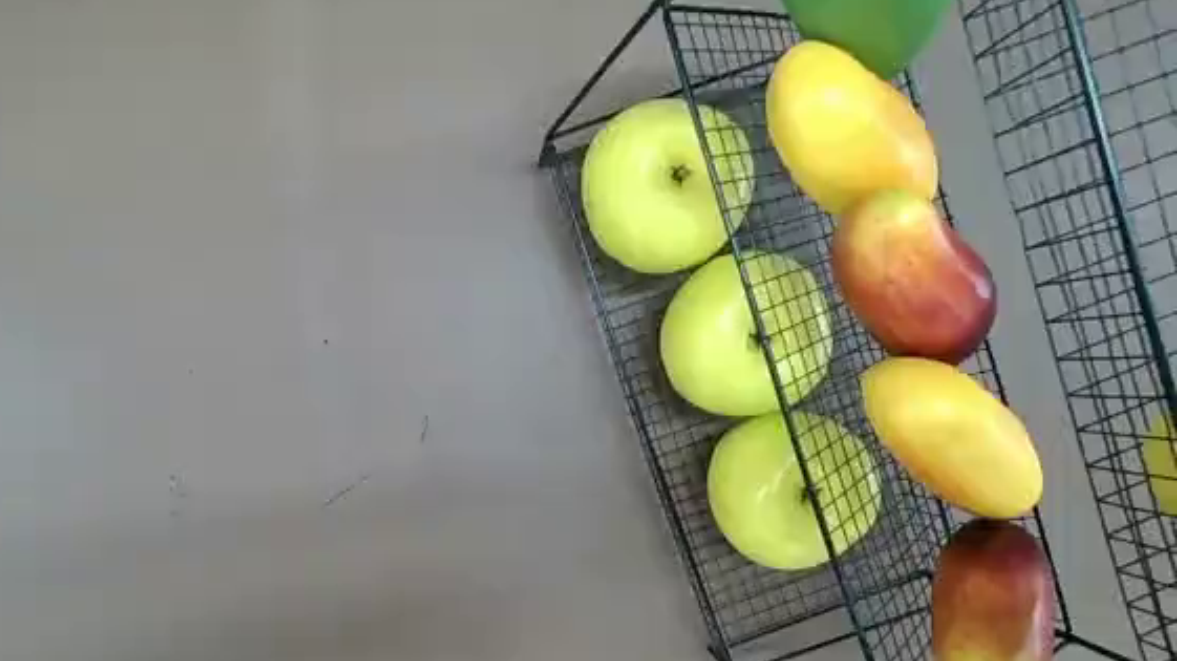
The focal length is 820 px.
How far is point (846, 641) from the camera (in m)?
0.63
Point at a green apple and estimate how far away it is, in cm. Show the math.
Location: (647, 187)
Opposite edges: (667, 99), (667, 271)
Apparent size = 271 − 99 = 172 px
Physical size ≈ 10.5 cm
Depth = focal length × physical size / apparent size = 820 × 10.5 / 172 = 50.1 cm
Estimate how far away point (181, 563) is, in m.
0.61
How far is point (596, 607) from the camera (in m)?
0.62
